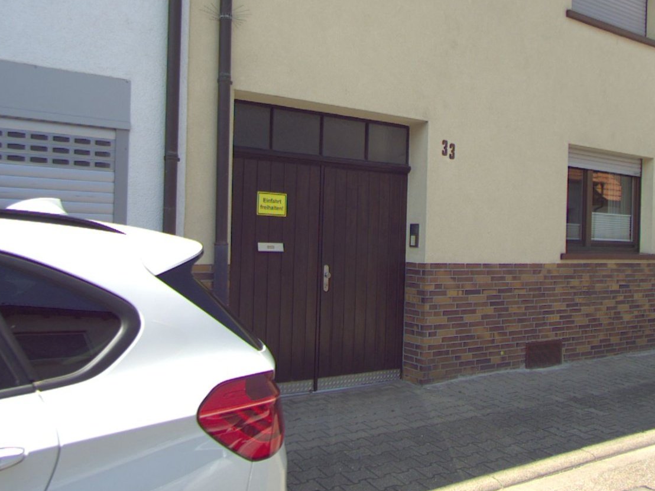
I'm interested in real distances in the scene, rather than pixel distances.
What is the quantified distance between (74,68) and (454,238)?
399cm

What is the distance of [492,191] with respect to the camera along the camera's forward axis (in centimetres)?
649

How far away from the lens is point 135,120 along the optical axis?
13.9 feet

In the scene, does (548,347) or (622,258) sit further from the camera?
(622,258)

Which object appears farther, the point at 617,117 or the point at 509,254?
the point at 617,117

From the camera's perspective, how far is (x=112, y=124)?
13.5 feet

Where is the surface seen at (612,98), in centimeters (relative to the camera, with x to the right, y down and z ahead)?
(368, -183, 773)

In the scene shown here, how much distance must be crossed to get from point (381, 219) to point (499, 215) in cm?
142

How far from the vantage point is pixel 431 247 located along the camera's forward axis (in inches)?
237

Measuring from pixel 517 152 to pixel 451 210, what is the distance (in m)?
1.20

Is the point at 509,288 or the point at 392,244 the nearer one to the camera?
the point at 392,244

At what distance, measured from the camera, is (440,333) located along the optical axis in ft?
19.9

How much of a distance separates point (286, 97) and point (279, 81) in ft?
0.66

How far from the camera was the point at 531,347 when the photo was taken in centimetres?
703

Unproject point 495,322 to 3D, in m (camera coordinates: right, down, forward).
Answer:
(1.84, 0.81, 6.56)

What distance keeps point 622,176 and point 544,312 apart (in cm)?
286

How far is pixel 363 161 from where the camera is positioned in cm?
684

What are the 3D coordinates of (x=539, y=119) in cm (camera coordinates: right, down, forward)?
(244, -141, 687)

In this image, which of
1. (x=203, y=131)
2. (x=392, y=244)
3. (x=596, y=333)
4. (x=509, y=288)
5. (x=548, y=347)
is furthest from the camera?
(x=596, y=333)

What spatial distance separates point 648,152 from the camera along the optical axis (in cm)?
824

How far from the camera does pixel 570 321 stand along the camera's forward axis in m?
7.32

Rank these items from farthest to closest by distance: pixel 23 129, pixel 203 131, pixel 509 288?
1. pixel 509 288
2. pixel 203 131
3. pixel 23 129

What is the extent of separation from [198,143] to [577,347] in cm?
546
